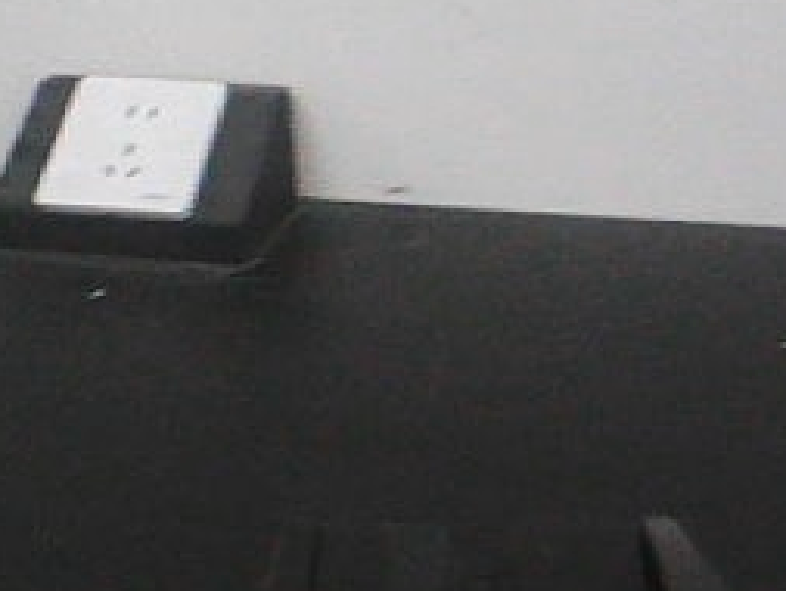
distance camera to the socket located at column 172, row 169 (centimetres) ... 79.5
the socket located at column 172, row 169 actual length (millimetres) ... 147
